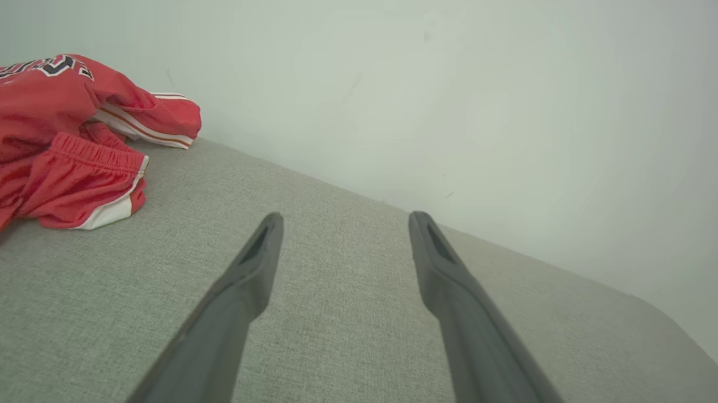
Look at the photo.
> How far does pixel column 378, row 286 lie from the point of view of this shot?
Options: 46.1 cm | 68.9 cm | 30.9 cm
30.9 cm
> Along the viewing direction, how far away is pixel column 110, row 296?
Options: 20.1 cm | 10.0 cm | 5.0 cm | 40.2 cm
20.1 cm
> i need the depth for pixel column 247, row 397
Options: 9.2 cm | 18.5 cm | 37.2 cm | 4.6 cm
18.5 cm
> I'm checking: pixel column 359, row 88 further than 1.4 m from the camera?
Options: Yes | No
No
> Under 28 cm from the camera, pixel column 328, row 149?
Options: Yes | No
No
